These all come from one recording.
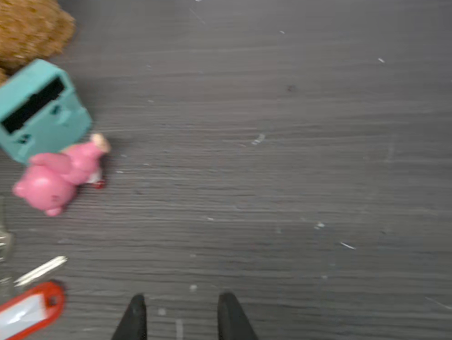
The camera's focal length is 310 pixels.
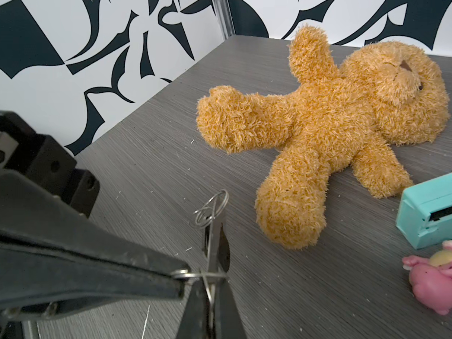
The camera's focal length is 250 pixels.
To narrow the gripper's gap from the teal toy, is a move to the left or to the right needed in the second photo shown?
right
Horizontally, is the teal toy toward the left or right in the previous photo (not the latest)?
left
